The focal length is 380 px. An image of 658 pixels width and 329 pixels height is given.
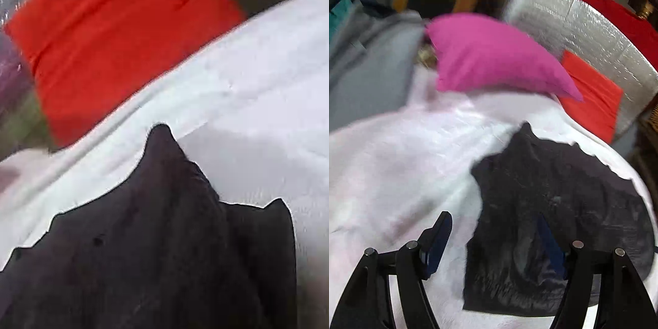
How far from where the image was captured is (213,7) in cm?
54.9

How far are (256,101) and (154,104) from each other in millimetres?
166

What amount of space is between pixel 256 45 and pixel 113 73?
0.867 feet

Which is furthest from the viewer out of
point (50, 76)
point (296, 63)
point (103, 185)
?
point (50, 76)

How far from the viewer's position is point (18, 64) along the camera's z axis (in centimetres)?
83.3

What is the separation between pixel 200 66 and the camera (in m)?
0.449

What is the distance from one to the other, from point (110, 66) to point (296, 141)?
41.1 centimetres

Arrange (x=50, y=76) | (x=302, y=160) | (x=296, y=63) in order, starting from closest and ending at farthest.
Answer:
1. (x=302, y=160)
2. (x=296, y=63)
3. (x=50, y=76)

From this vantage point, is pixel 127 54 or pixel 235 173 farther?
pixel 127 54

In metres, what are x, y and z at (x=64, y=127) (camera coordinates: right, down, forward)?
(-0.176, -0.071, 0.648)

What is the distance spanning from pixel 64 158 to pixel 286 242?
417 mm

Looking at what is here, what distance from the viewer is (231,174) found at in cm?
27.7

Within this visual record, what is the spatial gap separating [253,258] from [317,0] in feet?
1.139

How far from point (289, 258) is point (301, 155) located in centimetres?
8.4

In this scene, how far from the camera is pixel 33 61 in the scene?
0.703 metres

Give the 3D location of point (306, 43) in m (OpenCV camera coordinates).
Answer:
(0.130, -0.124, 0.337)

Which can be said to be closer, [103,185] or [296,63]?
[296,63]

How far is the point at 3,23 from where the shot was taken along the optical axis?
2.478ft

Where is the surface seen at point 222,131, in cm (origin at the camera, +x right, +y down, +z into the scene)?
(4.9, -2.9, 32.1)

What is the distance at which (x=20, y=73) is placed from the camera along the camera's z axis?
849 millimetres

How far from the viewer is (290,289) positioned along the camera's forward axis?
172 mm

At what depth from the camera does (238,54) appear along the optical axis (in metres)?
0.408
